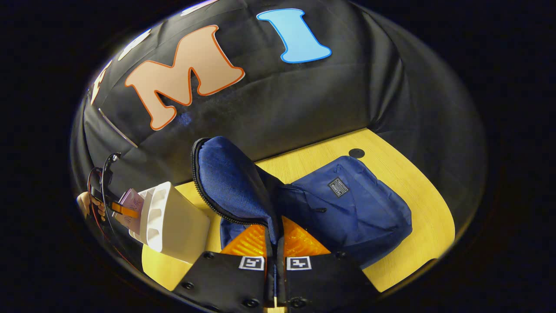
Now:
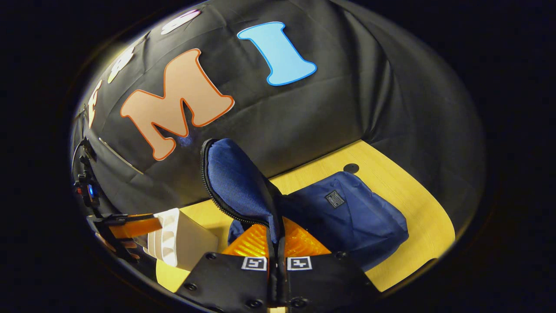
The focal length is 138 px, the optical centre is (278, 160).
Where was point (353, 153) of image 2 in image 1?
[358, 139]
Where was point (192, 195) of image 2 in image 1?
[187, 172]
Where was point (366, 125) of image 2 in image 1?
[373, 115]
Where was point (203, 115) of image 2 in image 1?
[210, 85]
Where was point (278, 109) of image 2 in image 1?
[288, 85]
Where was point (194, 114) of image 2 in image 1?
[201, 83]
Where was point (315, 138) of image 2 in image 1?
[322, 119]
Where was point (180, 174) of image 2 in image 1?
[177, 149]
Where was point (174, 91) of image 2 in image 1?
[185, 61]
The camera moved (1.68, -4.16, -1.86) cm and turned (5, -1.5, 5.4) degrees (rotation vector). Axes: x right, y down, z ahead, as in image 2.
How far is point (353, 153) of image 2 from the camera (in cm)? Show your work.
Same point in image 1: (358, 139)
Lens distortion: too large to triangulate
Depth ≈ 42.7 cm
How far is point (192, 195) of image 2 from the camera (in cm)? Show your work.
Same point in image 1: (187, 172)
Lens distortion: too large to triangulate
Depth ≈ 55.2 cm
